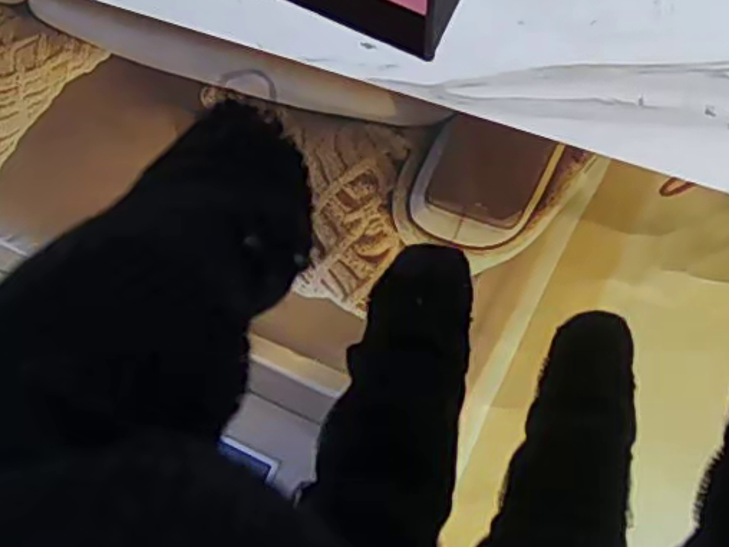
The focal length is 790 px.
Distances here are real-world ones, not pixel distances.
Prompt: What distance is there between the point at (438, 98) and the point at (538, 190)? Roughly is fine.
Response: My estimate is 0.12 meters.

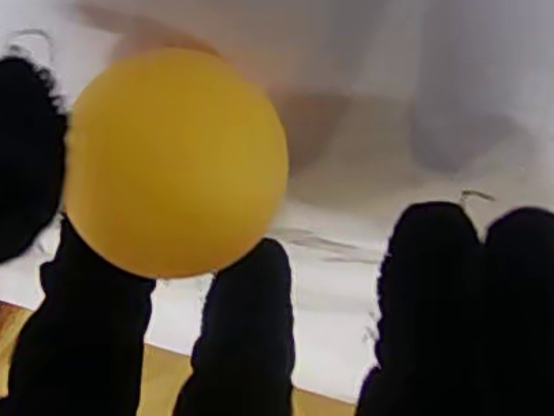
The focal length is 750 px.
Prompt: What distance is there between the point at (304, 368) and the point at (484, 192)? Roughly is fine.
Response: My estimate is 0.17 meters.

